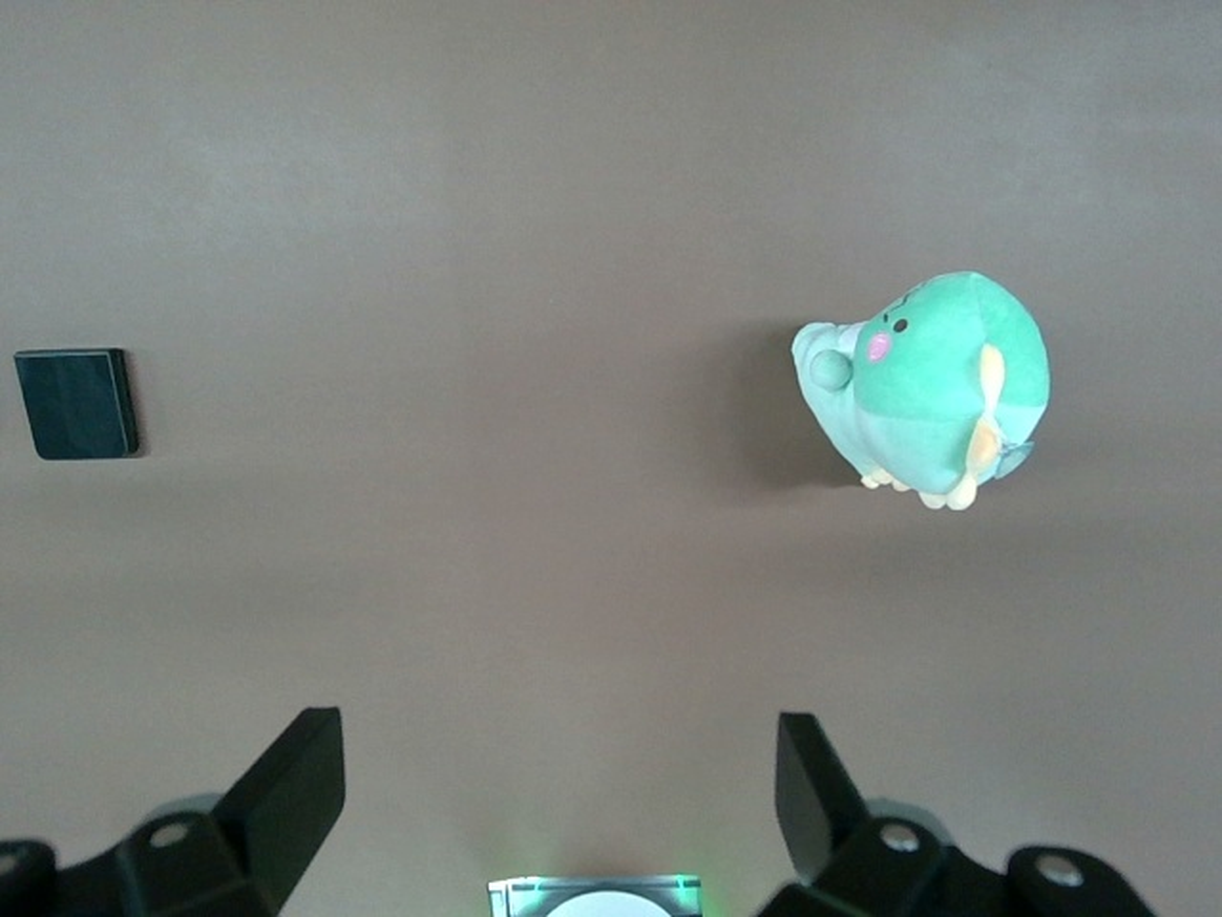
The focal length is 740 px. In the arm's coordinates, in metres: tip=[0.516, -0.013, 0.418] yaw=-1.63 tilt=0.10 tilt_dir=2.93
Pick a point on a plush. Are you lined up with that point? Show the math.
Plush: pixel (927, 392)
Spot straight below the gripper: (604, 422)
Error right in the picture ≈ 0.179 m
Error up in the picture ≈ 0.044 m
Picture right, in the arm's axes = (cos(yaw), sin(yaw)) = (cos(-1.63), sin(-1.63)) = (-0.059, -0.998)
Picture up, in the arm's axes = (-sin(yaw), cos(yaw)) = (0.998, -0.059)
Move = error right · picture right + error up · picture up = 0.179 · (-0.059, -0.998) + 0.044 · (0.998, -0.059) = (0.033, -0.181) m
New position = tip + move = (0.516, -0.013) + (0.033, -0.181) = (0.549, -0.194) m
Length of the move = √(0.033² + (-0.181)²) = 0.184 m
Lined up (within 0.02 m)? 0.184 ≥ 0.02, so no
